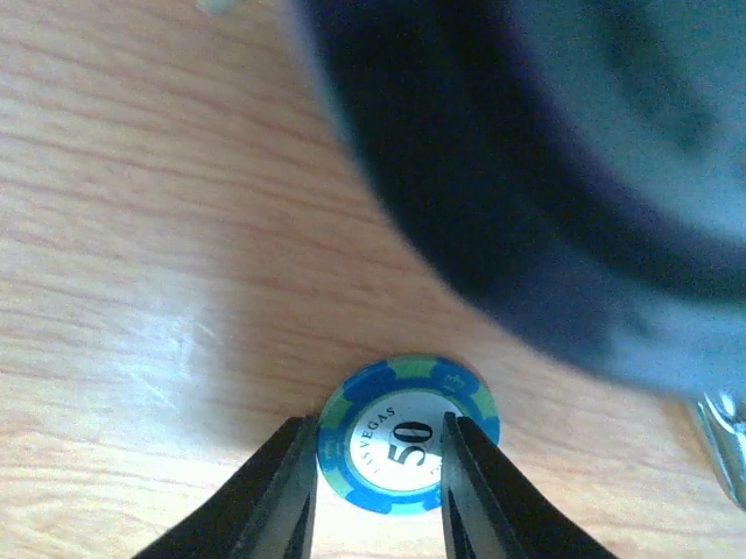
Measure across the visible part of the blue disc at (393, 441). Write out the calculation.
True span ~ 3.9 cm
Edge pixels: (344, 497), (462, 365)
Span in the image = sqrt((462 - 344)**2 + (497 - 365)**2) = 177 px
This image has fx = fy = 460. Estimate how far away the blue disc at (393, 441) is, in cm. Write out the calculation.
Distance = focal length * true span / span in the image = 460 * 3.9 / 177 = 10.1 cm
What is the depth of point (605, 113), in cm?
8.2
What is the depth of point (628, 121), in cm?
8.3
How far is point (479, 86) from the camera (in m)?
0.08
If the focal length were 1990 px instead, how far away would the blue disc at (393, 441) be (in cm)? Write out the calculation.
Distance = focal length * true span / span in the image = 1990 * 3.9 / 177 = 43.8 cm
